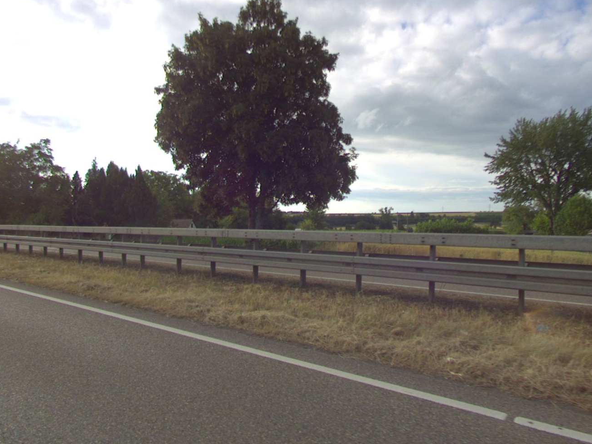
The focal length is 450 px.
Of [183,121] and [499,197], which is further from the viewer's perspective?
[499,197]

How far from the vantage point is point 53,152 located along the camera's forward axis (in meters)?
50.6

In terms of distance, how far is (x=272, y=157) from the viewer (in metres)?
21.4

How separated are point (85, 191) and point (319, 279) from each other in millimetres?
50011

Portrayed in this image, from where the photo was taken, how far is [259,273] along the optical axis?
36.5ft

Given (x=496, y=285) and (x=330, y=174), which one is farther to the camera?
(x=330, y=174)

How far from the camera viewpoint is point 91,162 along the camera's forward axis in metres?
53.1

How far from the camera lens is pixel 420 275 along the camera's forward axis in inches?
286

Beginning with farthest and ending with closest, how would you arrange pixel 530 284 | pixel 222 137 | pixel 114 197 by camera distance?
pixel 114 197 > pixel 222 137 > pixel 530 284

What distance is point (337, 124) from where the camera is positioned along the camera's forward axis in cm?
2455

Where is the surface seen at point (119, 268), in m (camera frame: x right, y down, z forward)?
(-5.14, 1.32, 12.94)

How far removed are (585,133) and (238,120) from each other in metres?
44.5

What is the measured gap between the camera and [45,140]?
49.2 metres

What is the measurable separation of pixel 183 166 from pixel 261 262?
1977 centimetres

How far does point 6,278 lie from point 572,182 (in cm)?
5262

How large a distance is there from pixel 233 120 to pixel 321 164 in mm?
4862

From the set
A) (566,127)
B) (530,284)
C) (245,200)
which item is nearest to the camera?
(530,284)

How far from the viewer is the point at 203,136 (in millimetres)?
26229

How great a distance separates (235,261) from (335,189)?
15620 millimetres

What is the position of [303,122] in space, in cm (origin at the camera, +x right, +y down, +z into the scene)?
(40, -591, 2743)

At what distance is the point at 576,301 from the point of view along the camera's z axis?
311 inches

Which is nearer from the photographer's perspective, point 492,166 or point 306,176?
point 306,176

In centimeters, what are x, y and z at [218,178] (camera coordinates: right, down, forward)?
(-450, -245, 2579)
